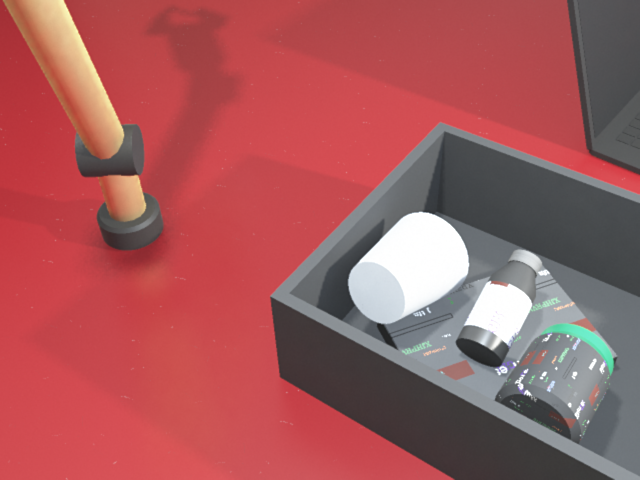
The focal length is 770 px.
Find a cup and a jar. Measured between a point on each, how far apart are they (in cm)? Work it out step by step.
Cup: at (409, 268), depth ≈ 69.2 cm
Jar: at (560, 380), depth ≈ 61.2 cm
Difference in the image plane ≈ 14.0 cm
Depth difference = 69.2 − 61.2 = 8.0 cm
Distance = √(difference in the image plane² + depth difference²) = √(14.0² + 8.0²) = 16.1 cm
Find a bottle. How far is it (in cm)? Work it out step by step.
Location: (500, 310)
Edge pixels: (475, 360), (529, 252)
Apparent span = √((529 − 475)² + (360 − 252)²) = 121 px
Actual span ≈ 11.5 cm
Depth = focal length × actual span / apparent span = 770 × 11.5 / 121 = 73.2 cm
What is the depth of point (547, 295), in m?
0.776
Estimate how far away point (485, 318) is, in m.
0.694
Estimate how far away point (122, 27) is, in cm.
124.5
